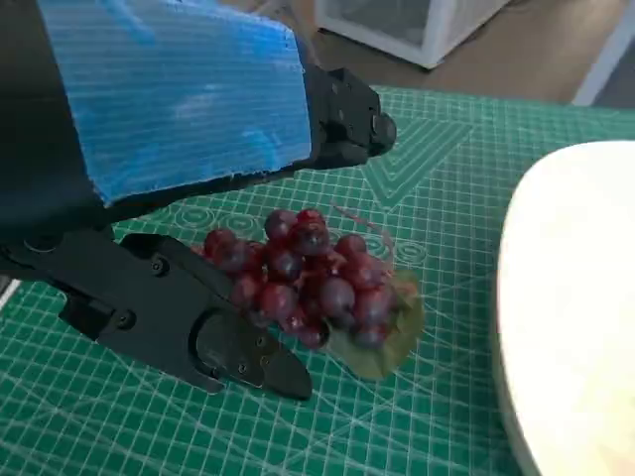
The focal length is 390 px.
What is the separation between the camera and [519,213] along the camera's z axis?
0.192 meters

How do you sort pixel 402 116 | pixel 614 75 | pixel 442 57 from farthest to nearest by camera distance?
pixel 442 57 > pixel 614 75 > pixel 402 116

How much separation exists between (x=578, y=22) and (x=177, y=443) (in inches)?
87.07

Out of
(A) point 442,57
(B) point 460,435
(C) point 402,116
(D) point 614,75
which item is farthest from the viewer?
(A) point 442,57

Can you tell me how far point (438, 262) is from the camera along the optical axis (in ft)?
0.807

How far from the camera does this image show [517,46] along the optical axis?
1.607 metres

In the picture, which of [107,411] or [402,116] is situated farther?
[402,116]

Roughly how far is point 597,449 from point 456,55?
1703mm

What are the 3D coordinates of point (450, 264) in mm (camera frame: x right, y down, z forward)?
(85, 15, 245)

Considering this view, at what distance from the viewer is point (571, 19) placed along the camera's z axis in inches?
67.55

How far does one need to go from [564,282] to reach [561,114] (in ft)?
0.568

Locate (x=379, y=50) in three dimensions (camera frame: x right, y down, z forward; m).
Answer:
(0.274, -0.824, 1.674)

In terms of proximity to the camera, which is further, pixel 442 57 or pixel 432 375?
pixel 442 57

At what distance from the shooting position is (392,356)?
0.671ft

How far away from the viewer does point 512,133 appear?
1.025 ft

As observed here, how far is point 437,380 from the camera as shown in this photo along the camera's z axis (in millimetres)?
205

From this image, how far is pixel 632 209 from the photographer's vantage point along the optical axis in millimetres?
236

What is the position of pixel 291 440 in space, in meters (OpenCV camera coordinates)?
(-0.012, 0.099, 0.191)

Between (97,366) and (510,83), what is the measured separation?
164.3 cm

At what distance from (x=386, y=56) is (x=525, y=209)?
1.629 m

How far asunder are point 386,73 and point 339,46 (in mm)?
322

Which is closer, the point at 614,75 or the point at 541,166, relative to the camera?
the point at 541,166

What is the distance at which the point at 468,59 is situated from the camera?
5.131 ft
